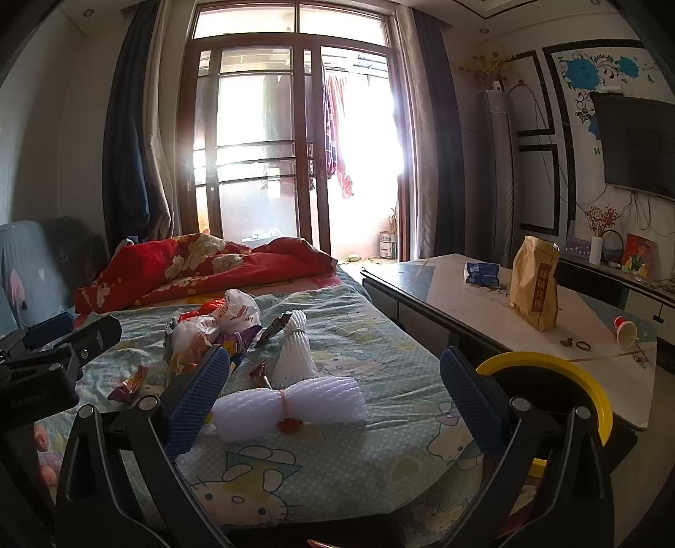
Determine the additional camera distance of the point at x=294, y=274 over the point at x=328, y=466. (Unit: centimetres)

52.8

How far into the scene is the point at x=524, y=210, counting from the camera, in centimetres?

185.5

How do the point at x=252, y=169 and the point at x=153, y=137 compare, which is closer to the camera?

point at x=153, y=137

